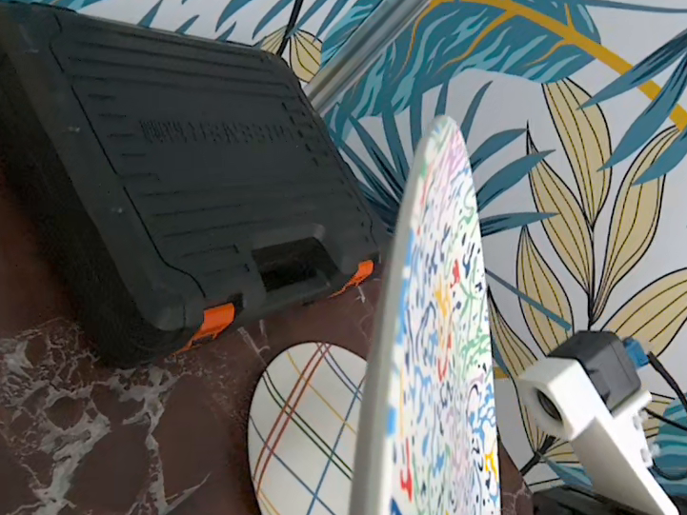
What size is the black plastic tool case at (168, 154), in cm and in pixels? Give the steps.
Real size ≈ 27.3 cm
Opposite edges: (99, 19), (253, 319)
Apparent size = √((253 - 99)² + (319 - 19)²) = 337 px
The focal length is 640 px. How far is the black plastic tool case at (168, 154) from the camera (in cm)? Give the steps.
Depth = focal length × real size / apparent size = 640 × 27.3 / 337 = 51.8 cm
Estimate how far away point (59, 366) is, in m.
0.45
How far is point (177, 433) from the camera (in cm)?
49.2
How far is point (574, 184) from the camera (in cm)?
77.8
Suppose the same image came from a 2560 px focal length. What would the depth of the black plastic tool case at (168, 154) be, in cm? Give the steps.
Depth = focal length × real size / apparent size = 2560 × 27.3 / 337 = 207.4 cm
